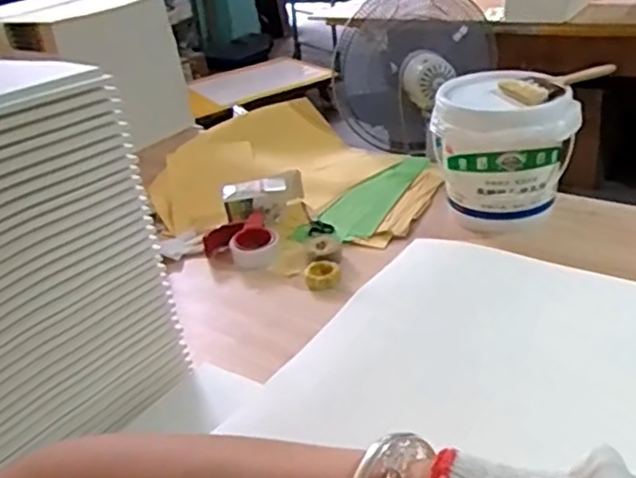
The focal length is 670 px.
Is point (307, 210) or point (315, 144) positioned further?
point (315, 144)

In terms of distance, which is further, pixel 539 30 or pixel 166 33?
pixel 539 30

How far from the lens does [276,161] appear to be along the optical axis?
1646mm

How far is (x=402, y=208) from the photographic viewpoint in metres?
1.400

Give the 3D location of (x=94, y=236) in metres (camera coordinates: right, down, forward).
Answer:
(-0.277, -0.004, 0.835)

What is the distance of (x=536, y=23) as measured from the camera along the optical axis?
2420mm

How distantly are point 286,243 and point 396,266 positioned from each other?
82.1 centimetres

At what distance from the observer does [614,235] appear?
1.229m

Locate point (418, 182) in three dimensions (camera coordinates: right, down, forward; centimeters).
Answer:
(22.0, -12.3, 146.8)

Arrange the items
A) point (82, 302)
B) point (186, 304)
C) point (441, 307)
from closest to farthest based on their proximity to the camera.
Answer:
point (441, 307), point (82, 302), point (186, 304)

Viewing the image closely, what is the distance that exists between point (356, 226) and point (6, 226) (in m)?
0.783

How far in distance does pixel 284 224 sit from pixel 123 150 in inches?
24.89

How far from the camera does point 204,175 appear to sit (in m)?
1.521

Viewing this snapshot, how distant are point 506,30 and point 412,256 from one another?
2.136 m

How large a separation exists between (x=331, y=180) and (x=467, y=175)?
34.9 cm

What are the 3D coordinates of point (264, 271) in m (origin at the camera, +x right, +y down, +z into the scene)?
(-0.102, 0.061, 1.274)

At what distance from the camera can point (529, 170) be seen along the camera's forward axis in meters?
1.225

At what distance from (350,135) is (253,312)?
157.0cm

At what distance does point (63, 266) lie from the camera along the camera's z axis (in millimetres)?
808

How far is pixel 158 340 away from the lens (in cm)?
93.3

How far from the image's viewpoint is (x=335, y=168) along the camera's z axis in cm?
154.1

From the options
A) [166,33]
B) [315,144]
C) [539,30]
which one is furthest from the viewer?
[539,30]

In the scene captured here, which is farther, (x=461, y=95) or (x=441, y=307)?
(x=461, y=95)
